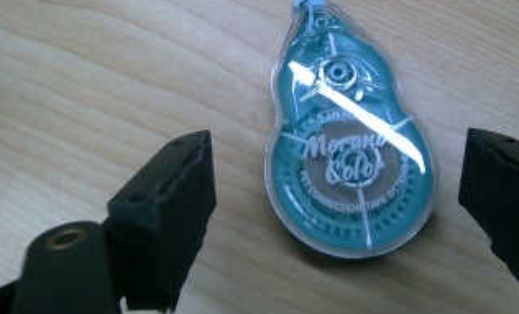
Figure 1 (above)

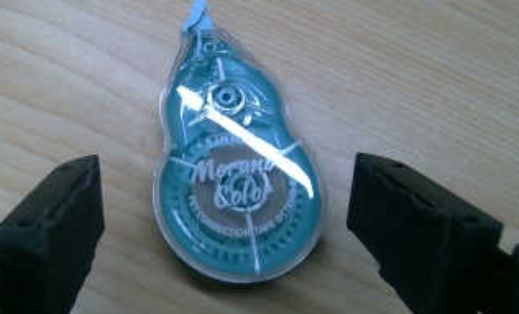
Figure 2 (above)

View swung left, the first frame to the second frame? No
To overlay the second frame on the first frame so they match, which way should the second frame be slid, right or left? Right
